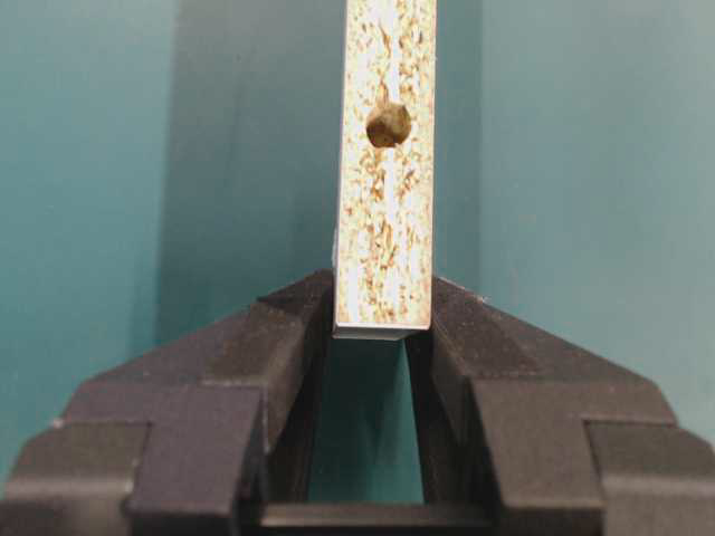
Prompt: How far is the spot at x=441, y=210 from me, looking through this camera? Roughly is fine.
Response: About 17 centimetres from the camera.

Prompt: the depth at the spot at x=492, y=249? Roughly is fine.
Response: Depth: 17 centimetres.

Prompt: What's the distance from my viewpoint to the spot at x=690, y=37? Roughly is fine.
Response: The camera is 18 centimetres from the spot at x=690, y=37.

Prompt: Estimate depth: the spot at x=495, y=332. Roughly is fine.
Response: About 10 centimetres.

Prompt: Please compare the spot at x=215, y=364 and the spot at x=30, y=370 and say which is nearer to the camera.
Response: That would be the spot at x=215, y=364.

